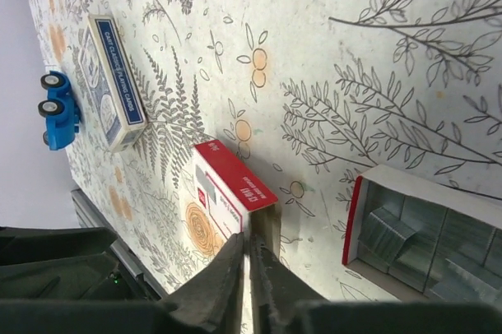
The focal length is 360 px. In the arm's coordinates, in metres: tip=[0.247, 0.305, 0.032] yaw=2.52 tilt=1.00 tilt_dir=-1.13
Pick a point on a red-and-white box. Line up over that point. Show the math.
Red-and-white box: pixel (239, 202)
Where the gripper would land: (295, 220)
Gap right in the image ≈ -0.007 m
Gap up in the image ≈ 0.015 m
Image right, in the arm's axes = (cos(yaw), sin(yaw)) = (cos(2.52), sin(2.52)) = (-0.813, 0.582)
Image up, in the arm's axes = (-sin(yaw), cos(yaw)) = (-0.582, -0.813)
Move = gap right × image right + gap up × image up = -0.007 × (-0.813, 0.582) + 0.015 × (-0.582, -0.813) = (-0.003, -0.016) m
Target = tip + move = (0.247, 0.305) + (-0.003, -0.016) = (0.244, 0.289) m
Length of the move = √((-0.003)² + (-0.016)²) = 0.016 m
Lined up already (within 0.02 m)? 0.016 < 0.02, so yes
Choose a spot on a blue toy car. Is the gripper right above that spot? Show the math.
Blue toy car: pixel (59, 109)
Where the gripper would land: (295, 220)
Gap right in the image ≈ -0.364 m
Gap up in the image ≈ -0.006 m (measured parallel to the ground, though from here the point appears above the landing spot)
Image right, in the arm's axes = (cos(yaw), sin(yaw)) = (cos(2.52), sin(2.52)) = (-0.813, 0.582)
Image up, in the arm's axes = (-sin(yaw), cos(yaw)) = (-0.582, -0.813)
Move = gap right × image right + gap up × image up = -0.364 × (-0.813, 0.582) + (-0.006) × (-0.582, -0.813) = (0.299, -0.207) m
Target = tip + move = (0.247, 0.305) + (0.299, -0.207) = (0.546, 0.098) m
Length of the move = √(0.299² + (-0.207)²) = 0.364 m
Lined up (within 0.02 m)? 0.364 ≥ 0.02, so no
